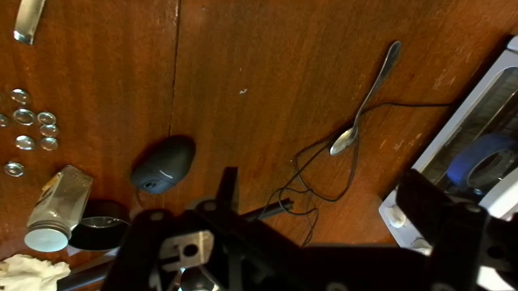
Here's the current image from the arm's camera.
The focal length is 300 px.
**Question:** Can you estimate how long the black mouse at (162, 169) is?
**Answer:** About 95 mm

**Question:** How far do you reckon the black mouse at (162, 169) is from the silver spoon at (346, 138)?
**Answer:** About 288 mm

**Question:** Planning a pinch grasp on the black mouse at (162, 169): how wide is it?
**Answer:** About 56 mm

**Question:** Looking at this photo, is the silver spoon at (346, 138) or the black mouse at (162, 169) farther from where the picture was taken?
**Answer:** The silver spoon

